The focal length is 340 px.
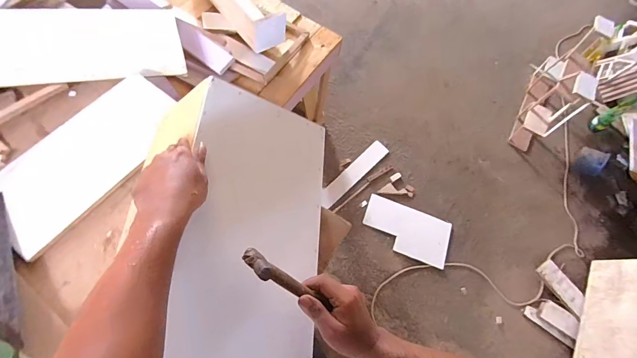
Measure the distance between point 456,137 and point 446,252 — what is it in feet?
2.16

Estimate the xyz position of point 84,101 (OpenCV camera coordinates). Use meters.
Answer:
(-0.618, -0.204, 0.891)

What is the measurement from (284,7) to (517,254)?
4.650ft

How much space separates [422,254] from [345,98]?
857mm

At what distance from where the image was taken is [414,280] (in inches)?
56.89

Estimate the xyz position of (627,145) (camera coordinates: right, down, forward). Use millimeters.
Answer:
(1520, -166, 1661)

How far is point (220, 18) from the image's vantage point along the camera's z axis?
117.9cm

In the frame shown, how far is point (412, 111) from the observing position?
183.9 cm

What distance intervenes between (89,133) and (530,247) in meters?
1.71

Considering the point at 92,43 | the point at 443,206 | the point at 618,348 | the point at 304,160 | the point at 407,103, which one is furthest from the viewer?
the point at 407,103

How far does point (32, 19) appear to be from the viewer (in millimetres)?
900

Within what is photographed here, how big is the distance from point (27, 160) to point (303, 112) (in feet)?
3.27

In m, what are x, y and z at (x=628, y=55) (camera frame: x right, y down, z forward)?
(1.721, -0.687, 1.872)

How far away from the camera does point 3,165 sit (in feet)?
2.61

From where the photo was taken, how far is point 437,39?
2020 millimetres

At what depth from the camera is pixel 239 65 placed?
108.9 centimetres

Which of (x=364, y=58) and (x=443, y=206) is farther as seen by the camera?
(x=364, y=58)

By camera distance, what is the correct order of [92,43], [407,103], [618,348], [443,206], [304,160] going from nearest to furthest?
[304,160] < [92,43] < [618,348] < [443,206] < [407,103]

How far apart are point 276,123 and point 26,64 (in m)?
0.72

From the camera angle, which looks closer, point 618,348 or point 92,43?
point 92,43

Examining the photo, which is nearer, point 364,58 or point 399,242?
point 399,242

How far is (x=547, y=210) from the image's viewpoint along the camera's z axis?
1583mm

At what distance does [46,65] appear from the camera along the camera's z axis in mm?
870
